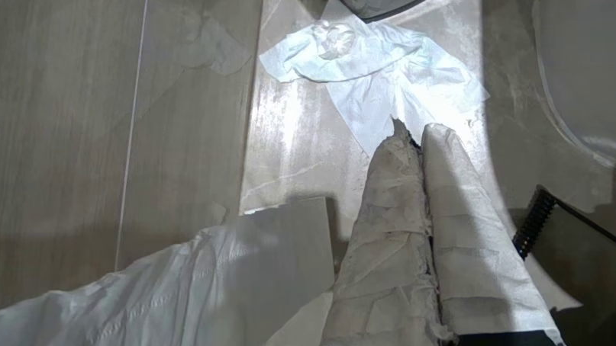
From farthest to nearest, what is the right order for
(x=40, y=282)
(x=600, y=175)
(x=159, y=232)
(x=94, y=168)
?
(x=600, y=175) > (x=159, y=232) > (x=94, y=168) > (x=40, y=282)

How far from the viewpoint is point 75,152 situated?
318 mm

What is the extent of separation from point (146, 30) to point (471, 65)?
39.7 centimetres

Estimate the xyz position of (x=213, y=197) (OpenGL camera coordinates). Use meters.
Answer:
(-0.100, -0.025, -0.555)

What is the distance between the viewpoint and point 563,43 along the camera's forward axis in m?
0.54

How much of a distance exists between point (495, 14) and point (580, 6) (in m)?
0.13

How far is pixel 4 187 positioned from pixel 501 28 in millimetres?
554

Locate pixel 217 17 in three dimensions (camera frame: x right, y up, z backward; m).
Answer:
(-0.087, 0.154, -0.505)

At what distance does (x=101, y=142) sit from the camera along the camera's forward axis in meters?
0.34

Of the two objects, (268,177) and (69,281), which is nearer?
(69,281)

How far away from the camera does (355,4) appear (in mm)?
570

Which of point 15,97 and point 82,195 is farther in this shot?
point 82,195

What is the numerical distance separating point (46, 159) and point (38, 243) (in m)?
0.05

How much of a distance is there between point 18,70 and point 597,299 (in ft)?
2.08

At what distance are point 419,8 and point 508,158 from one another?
219mm

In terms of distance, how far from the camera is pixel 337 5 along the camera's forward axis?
2.032 feet

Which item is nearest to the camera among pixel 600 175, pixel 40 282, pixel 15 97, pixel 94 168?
pixel 15 97

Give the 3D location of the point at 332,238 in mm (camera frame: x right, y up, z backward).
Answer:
(32, -82, -631)

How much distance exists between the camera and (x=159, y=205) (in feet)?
1.42

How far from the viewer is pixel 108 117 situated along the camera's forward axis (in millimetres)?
347

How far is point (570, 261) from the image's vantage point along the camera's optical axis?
1.946ft

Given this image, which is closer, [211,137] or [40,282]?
[40,282]

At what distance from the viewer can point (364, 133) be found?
2.047 ft
